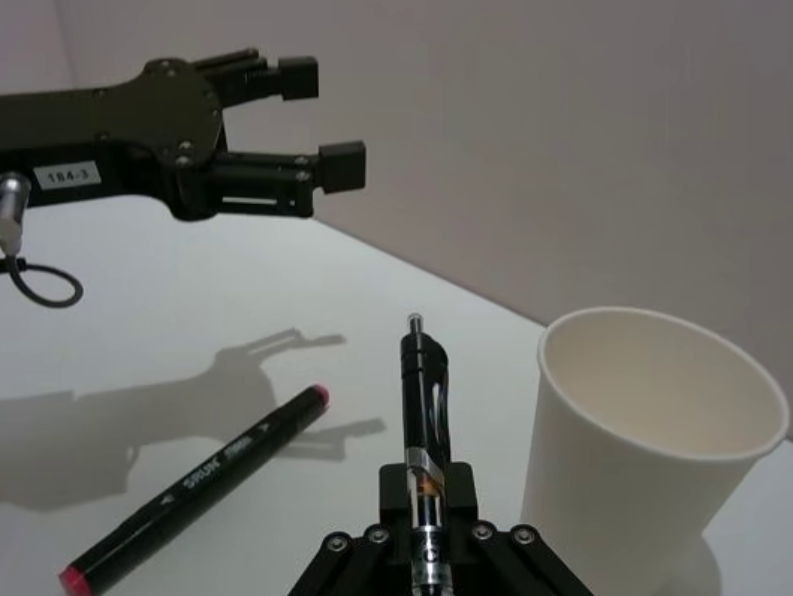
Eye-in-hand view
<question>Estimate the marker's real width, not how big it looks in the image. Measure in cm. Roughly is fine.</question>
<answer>2 cm</answer>
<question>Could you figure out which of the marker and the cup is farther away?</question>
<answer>the marker</answer>
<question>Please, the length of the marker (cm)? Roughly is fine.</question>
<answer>15 cm</answer>
